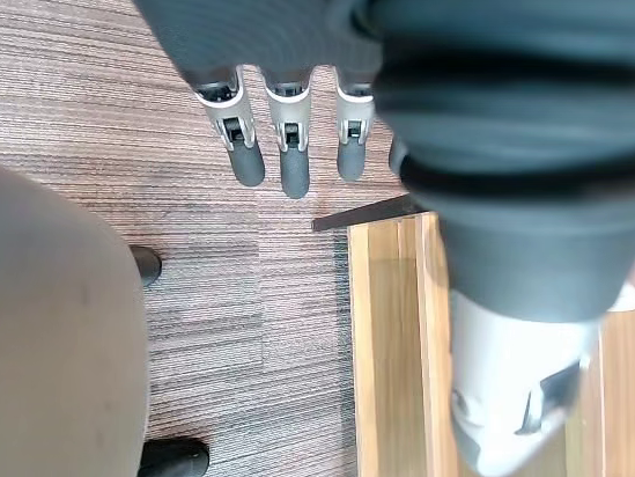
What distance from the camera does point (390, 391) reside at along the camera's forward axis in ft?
1.690

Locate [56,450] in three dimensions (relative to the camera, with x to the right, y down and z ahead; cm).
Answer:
(-8.0, 6.4, 10.3)

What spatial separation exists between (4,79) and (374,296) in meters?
0.568

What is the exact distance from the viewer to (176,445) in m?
0.495

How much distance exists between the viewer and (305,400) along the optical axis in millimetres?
585

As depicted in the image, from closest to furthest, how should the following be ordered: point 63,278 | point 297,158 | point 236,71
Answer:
point 236,71 → point 63,278 → point 297,158

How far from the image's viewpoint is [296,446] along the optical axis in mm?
578

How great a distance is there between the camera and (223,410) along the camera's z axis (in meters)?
0.531

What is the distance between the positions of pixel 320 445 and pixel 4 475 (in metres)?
0.592

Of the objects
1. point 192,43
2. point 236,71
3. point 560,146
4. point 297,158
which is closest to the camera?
point 560,146

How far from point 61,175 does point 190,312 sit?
249 mm

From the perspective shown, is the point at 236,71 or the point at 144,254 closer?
the point at 236,71

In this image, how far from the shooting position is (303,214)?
58.8cm

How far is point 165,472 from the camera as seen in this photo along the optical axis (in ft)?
1.546

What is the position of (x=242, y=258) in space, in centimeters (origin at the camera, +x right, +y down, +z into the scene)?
(-11.9, 3.1, 54.4)

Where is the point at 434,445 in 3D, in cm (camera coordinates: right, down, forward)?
(11.7, 20.7, 35.2)

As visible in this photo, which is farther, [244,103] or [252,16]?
[244,103]

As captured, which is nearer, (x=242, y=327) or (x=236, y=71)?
(x=236, y=71)

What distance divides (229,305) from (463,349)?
1.639ft

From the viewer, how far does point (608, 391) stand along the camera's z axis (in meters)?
0.229

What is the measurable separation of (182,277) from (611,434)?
48.5cm

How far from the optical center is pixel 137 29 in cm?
48.8

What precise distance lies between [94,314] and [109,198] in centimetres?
39.9
